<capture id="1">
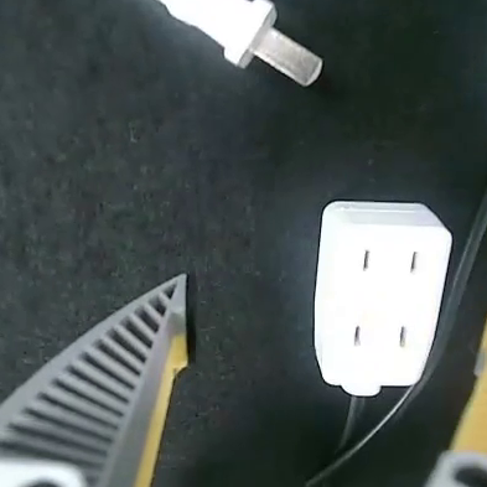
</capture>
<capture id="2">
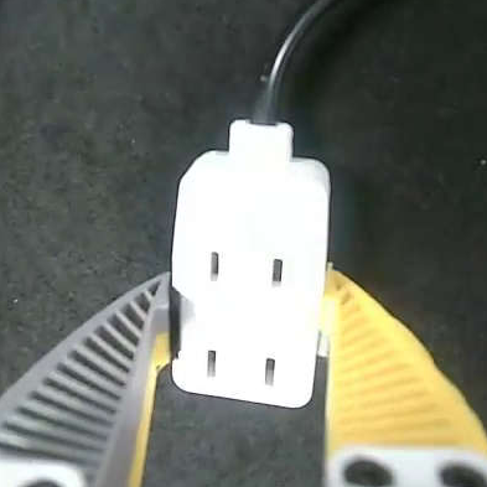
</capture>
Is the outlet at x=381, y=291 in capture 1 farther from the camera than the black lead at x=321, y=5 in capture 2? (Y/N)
Y.
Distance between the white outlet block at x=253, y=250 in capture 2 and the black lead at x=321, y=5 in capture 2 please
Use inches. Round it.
2 inches.
